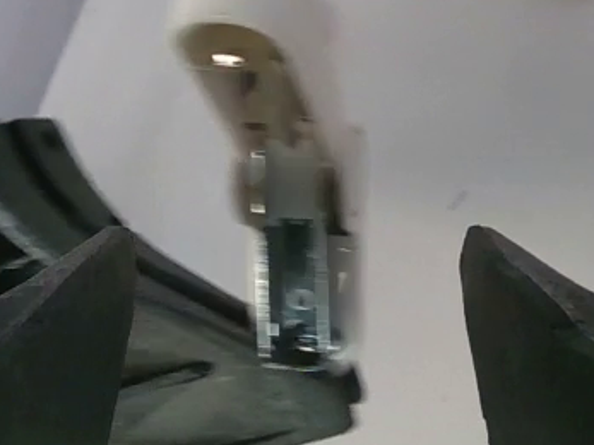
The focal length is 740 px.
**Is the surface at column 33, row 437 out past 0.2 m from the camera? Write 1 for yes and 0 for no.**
0

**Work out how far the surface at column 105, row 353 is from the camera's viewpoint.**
12.8 cm

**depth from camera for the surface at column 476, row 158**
38.9 cm

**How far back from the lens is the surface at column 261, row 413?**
18.0 cm

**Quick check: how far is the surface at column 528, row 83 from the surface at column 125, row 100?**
34.9 cm

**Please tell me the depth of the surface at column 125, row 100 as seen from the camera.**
60.7 cm

